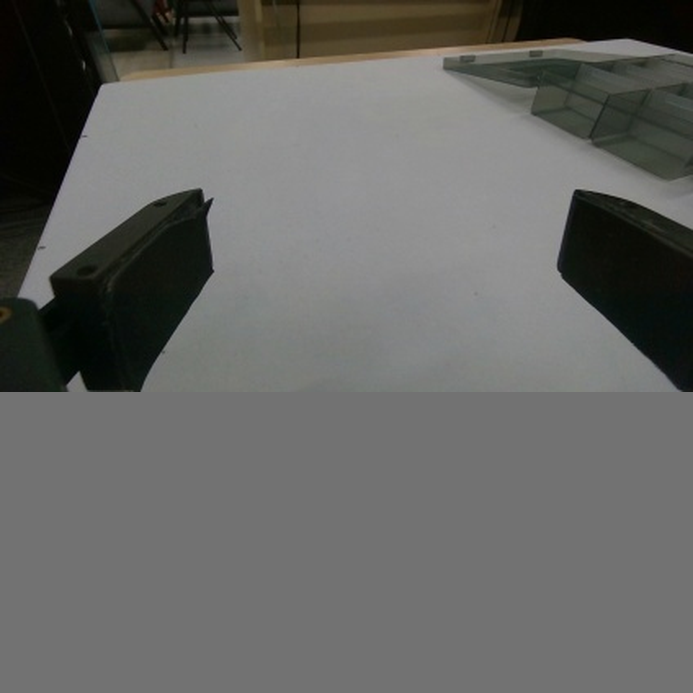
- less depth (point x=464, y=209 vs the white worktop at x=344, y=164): point x=464, y=209
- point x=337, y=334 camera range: 14.8 cm
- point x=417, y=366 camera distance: 13.8 cm
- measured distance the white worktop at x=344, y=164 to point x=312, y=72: 19.8 cm
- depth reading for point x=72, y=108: 115.4 cm
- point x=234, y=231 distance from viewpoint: 19.6 cm
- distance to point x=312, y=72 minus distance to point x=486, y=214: 19.3 cm
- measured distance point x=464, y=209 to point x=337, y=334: 11.4 cm
